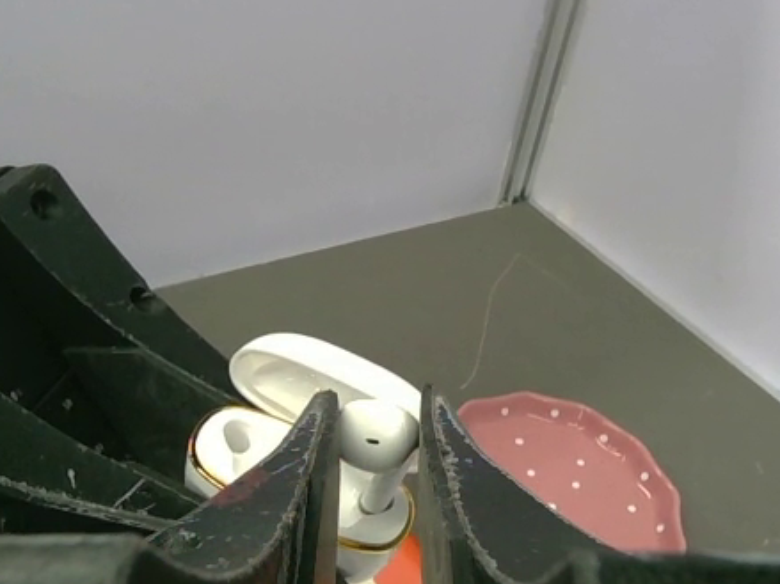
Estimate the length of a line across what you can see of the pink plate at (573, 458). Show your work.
Real span: about 17.9 cm
Opposite edges: (489, 398), (685, 540)
Span in pixels = sqrt((685 - 489)^2 + (540 - 398)^2) = 242 px
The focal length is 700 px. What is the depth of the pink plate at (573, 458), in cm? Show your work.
Depth = focal length * real span / span in pixels = 700 * 17.9 / 242 = 51.8 cm
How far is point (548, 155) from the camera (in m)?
0.885
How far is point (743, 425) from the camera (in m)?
0.629
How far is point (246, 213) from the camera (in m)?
0.723
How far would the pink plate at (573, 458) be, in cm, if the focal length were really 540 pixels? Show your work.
Depth = focal length * real span / span in pixels = 540 * 17.9 / 242 = 39.9 cm
